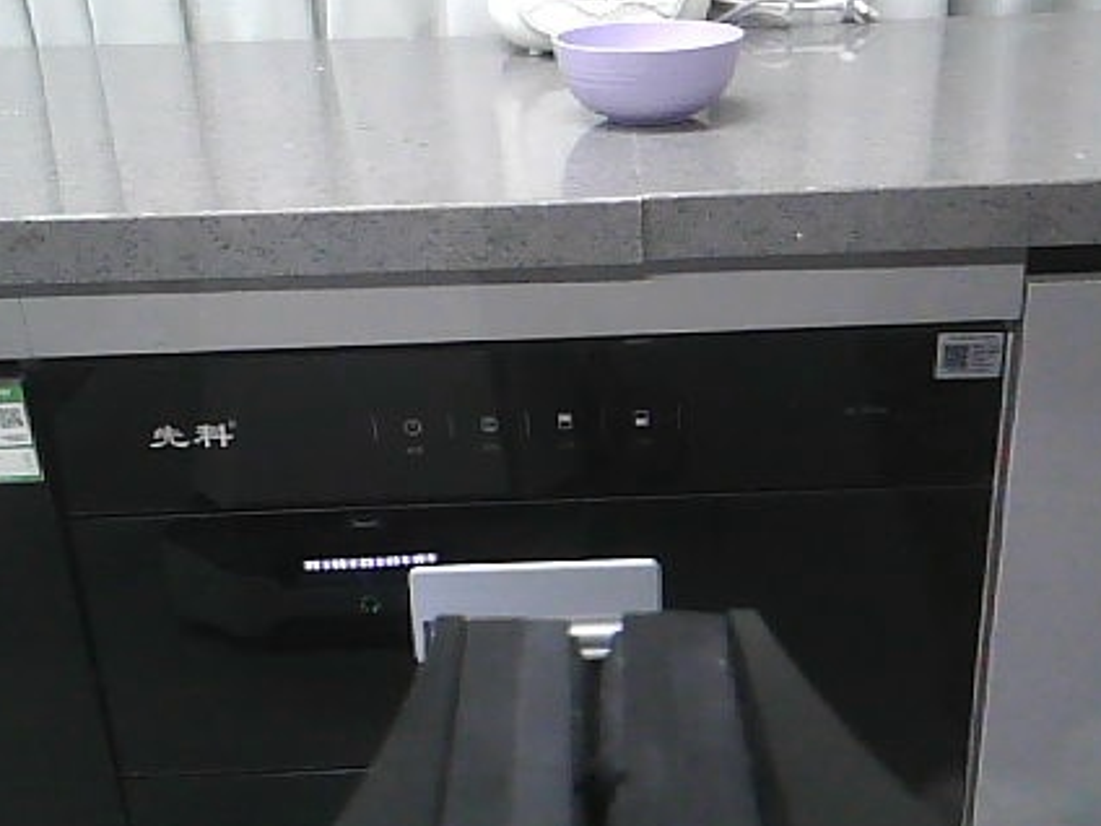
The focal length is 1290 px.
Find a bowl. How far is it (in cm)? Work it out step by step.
Location: (637, 71)
Opposite edges: (562, 72), (733, 72)
Size in pixels = 733 - 562 = 171 px
Physical size ≈ 11.7 cm
Depth = focal length × physical size / size in pixels = 1290 × 11.7 / 171 = 88.3 cm
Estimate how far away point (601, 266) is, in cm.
75.2
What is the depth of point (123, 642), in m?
0.85
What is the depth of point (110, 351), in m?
0.77
